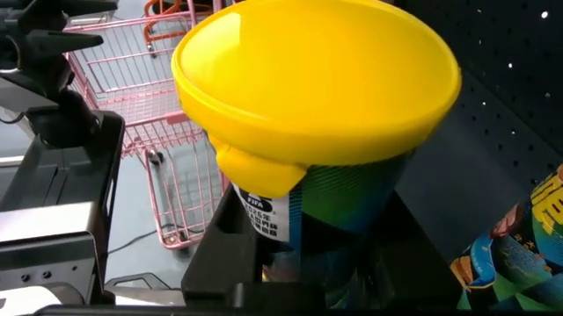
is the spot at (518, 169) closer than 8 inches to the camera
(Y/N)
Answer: N
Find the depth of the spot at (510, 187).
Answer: The estimated depth of the spot at (510, 187) from the camera is 30.2 centimetres.
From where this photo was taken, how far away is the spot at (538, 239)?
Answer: Measured from the camera, the spot at (538, 239) is 15.0 centimetres away.
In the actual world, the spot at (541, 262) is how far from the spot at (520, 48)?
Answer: In the real scene, the spot at (541, 262) and the spot at (520, 48) are separated by 23.7 centimetres, point to point.
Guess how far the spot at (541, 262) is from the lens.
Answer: Measured from the camera, the spot at (541, 262) is 15.2 centimetres away.
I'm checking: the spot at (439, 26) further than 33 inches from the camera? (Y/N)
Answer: N
